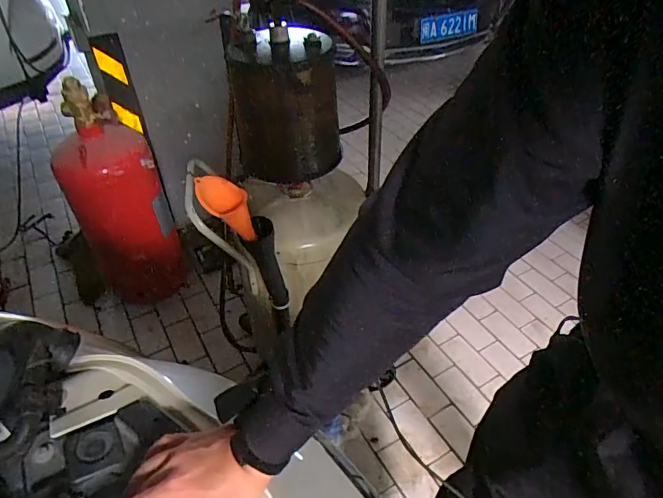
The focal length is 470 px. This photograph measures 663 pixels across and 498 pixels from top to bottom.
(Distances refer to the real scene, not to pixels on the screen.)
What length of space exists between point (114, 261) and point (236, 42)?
1.239m

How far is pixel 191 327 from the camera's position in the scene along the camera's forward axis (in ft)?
6.064

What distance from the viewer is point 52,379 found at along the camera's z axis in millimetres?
606

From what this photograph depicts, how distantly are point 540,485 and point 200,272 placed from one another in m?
1.576

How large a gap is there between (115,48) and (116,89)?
0.718 feet

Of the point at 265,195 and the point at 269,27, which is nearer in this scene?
the point at 269,27

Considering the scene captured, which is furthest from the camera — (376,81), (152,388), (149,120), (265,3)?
(149,120)

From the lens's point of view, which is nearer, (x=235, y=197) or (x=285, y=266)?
(x=235, y=197)

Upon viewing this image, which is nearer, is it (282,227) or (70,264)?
(282,227)

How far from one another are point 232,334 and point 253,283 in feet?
1.732

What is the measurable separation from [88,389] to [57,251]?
1.721 metres

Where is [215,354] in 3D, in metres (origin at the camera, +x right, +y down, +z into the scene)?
(-0.465, 0.421, 1.863)

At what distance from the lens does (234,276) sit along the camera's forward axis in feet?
5.221

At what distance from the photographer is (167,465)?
1.507 feet

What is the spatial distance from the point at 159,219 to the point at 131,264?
0.320 meters

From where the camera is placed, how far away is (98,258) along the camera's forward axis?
6.154 feet

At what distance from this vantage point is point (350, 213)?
1209 mm

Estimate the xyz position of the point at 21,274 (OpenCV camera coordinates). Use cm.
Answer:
(-124.1, 10.0, 186.2)

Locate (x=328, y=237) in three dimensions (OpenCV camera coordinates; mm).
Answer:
(-7, -27, 1123)

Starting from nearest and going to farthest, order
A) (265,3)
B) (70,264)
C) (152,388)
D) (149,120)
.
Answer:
(152,388) < (265,3) < (149,120) < (70,264)

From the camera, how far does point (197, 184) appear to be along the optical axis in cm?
91.4

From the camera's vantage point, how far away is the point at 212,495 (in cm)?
44.2

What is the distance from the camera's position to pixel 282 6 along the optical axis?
0.964m
